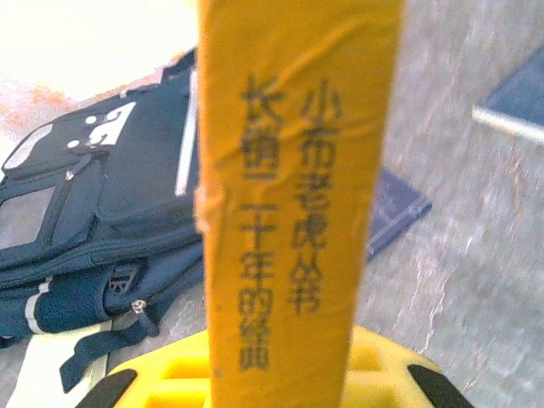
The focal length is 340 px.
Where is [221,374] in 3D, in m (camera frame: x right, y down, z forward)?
(-0.007, 0.025, 0.050)

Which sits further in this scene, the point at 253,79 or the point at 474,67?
the point at 474,67

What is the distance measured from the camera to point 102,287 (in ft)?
1.016

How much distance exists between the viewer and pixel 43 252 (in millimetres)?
321

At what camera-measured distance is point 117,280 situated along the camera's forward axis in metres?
0.311

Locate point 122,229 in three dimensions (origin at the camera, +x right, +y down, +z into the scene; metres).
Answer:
(-0.137, 0.024, 0.315)

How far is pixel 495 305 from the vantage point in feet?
0.759

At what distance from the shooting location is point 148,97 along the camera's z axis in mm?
446

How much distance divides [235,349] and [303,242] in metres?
0.019

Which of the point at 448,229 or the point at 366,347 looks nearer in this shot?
the point at 366,347

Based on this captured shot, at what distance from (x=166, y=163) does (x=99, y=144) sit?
0.140 m

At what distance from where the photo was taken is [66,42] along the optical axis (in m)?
0.529

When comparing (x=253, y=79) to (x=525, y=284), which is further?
(x=525, y=284)

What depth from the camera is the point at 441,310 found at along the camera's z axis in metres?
0.242

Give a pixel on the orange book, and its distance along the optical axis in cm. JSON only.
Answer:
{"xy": [293, 195], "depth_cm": 4.3}

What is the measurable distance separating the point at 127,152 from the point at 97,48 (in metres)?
0.312

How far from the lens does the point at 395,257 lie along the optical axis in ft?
0.909

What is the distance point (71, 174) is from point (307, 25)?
415 millimetres
